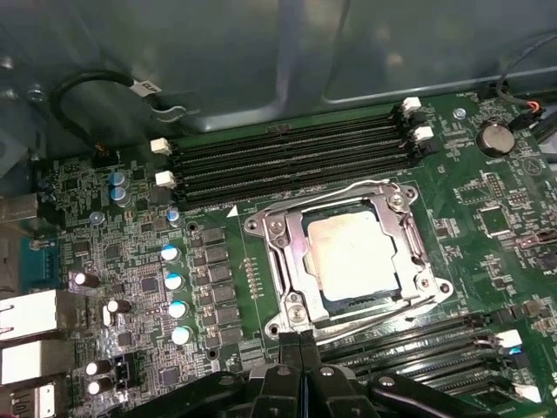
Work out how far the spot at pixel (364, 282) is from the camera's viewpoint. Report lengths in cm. 18 cm.
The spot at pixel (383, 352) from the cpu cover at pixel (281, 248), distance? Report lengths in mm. 73 mm.
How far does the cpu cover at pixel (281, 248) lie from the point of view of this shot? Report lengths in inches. 7 in.
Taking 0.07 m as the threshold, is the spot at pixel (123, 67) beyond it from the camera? Yep.
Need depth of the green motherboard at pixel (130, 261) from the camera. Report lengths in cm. 18 cm.
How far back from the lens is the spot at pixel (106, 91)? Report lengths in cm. 16 cm.
